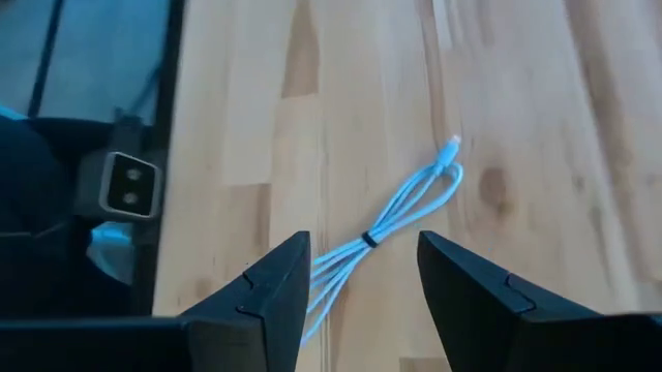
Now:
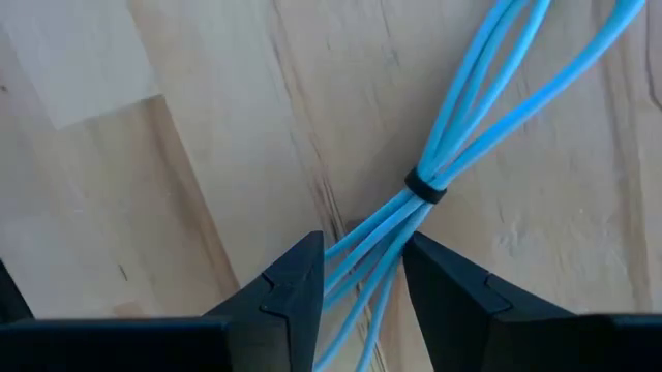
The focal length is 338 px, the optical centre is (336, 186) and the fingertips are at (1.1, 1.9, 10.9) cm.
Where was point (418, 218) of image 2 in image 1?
[364, 252]
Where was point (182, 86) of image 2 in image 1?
[280, 182]
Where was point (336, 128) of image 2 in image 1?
[337, 212]
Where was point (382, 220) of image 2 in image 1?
[344, 250]
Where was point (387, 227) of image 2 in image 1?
[346, 254]
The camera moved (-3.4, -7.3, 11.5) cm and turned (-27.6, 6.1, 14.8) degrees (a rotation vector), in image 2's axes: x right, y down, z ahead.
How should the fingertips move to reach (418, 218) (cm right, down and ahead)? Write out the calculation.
Match in image 1: (364, 252)
Lens distortion: small
With the camera's turn undone = (364, 252) rotated by (27.6, -6.1, -14.8) degrees = (323, 82)
Parallax in y = 82 − 218 = -136 px
Pixels from centre = 82 − 186 = -104 px
Depth = (focal length × move down − pixels from centre × move ahead) / parallax = (338 × (-7.3) − (-104) × 11.5) / (-136) = (-2467.4 − (-1196)) / (-136) = -1271.4 / (-136) = 9.3 cm
Right of the camera = (x − centre x) × depth / focal length = (418 − 336) × 9.3 / 338 = 2.3 cm
Down from the camera = (y − centre y) × depth / focal length = (218 − 186) × 9.3 / 338 = 0.9 cm
Offset = (right, down, depth) − fingertips = (2.3, 0.9, 9.3) − (1.1, 1.9, 10.9) = (1.2, -1.0, -1.6) cm
Between the fingers? maybe
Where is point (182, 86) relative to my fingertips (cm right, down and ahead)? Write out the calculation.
Match in image 1: (280, 182)
Lens distortion: small
With the camera's turn undone = (280, 182) rotated by (27.6, -6.1, -14.8) degrees = (210, 27)
Parallax in y = 27 − 86 = -59 px
Pixels from centre = 27 − 186 = -159 px
Depth = (focal length × move down − pixels from centre × move ahead) / parallax = (338 × (-7.3) − (-159) × 11.5) / (-59) = (-2467.4 − (-1828.5)) / (-59) = -638.9 / (-59) = 10.8 cm
Right of the camera = (x − centre x) × depth / focal length = (182 − 336) × 10.8 / 338 = -4.9 cm
Down from the camera = (y − centre y) × depth / focal length = (86 − 186) × 10.8 / 338 = -3.2 cm
Offset = (right, down, depth) − fingertips = (-4.9, -3.2, 10.8) − (1.1, 1.9, 10.9) = (-6.0, -5.1, -0.1) cm
Between the fingers? no
